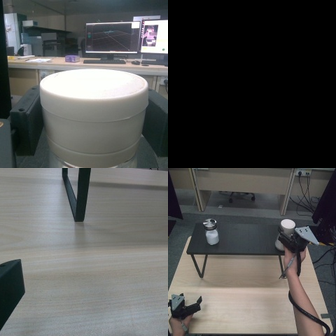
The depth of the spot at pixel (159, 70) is 1328mm.
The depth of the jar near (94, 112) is 58mm.
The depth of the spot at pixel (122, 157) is 68mm.
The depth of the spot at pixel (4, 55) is 1273mm.
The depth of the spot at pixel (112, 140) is 63mm.
